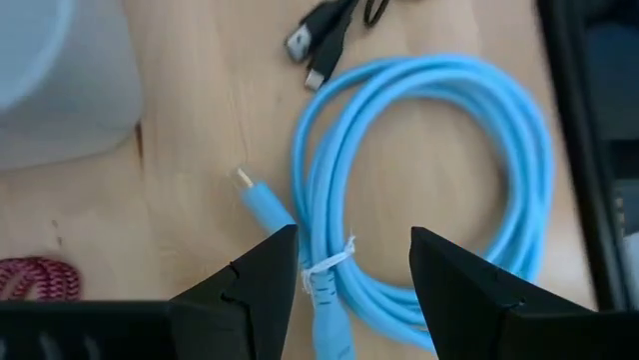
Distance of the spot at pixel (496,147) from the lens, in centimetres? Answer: 18.2 centimetres.
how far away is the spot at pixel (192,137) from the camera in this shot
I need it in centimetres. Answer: 14.3 centimetres.
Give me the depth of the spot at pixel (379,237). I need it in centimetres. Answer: 16.4 centimetres.
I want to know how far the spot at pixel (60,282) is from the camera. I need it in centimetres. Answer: 12.5 centimetres.
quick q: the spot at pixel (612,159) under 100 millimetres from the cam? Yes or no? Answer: No.
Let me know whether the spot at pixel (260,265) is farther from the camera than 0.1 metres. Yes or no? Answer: No.
